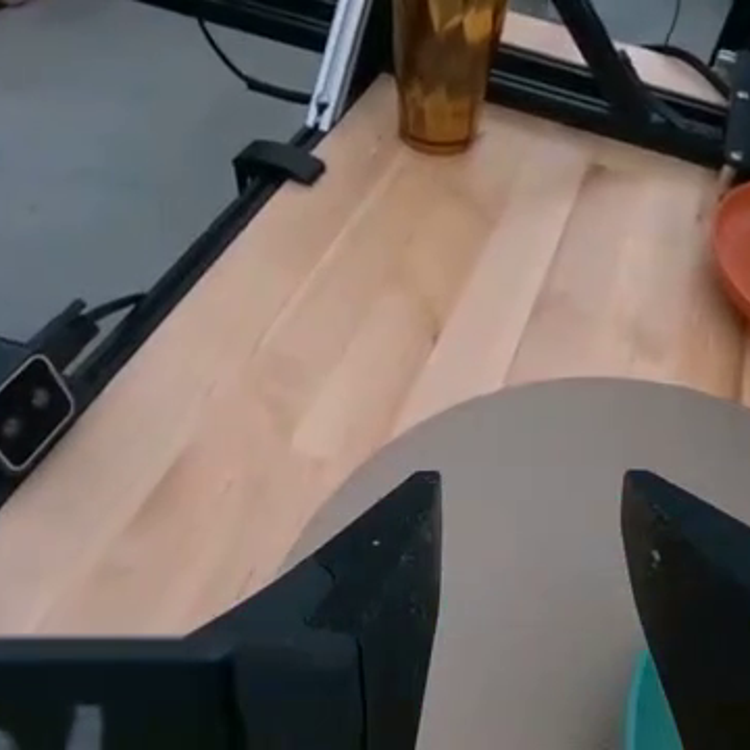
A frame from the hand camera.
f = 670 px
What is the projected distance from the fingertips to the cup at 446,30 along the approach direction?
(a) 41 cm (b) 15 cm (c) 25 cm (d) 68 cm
a
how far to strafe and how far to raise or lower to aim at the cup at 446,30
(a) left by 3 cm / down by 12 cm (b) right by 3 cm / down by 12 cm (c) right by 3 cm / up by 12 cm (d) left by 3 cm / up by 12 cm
d
